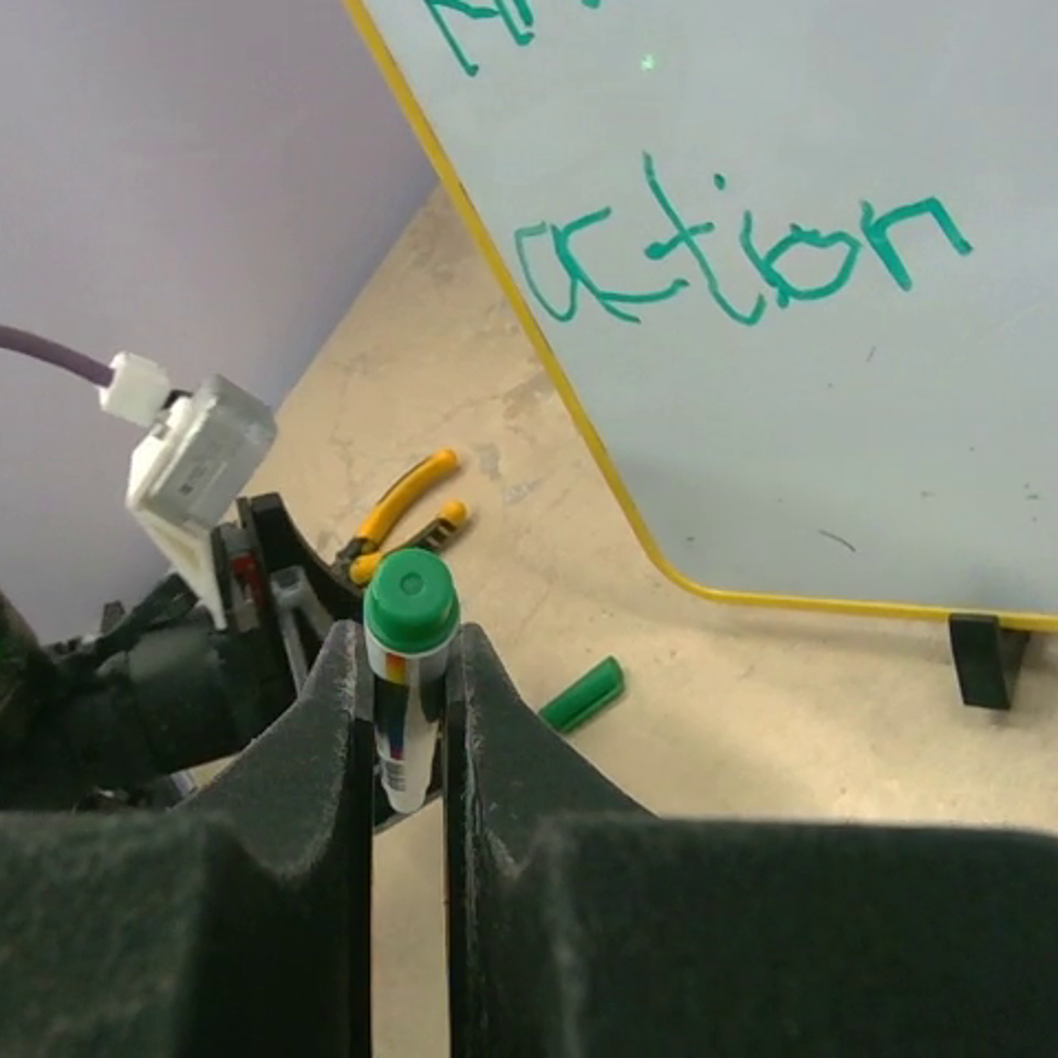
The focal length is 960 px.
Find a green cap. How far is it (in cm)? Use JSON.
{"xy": [408, 607], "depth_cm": 11.3}
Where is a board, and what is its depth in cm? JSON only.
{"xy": [909, 243], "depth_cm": 22.5}
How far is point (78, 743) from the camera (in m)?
0.317
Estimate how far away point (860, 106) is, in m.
0.211
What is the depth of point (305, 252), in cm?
77.1
